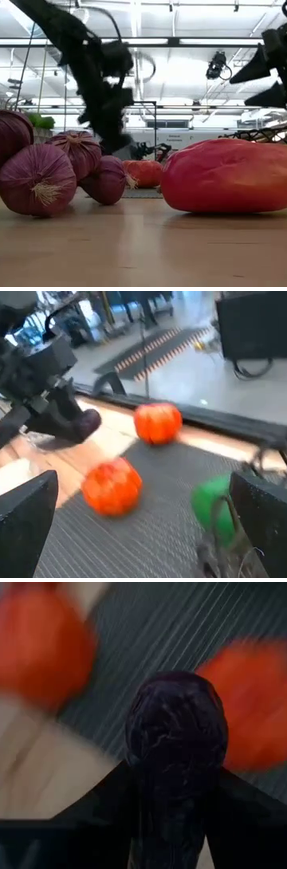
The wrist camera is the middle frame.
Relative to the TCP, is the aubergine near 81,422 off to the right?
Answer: nope
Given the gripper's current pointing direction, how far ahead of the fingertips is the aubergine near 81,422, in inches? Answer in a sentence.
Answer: The forward distance from the fingertips along the tool axis to the aubergine near 81,422 is 9.6 in.
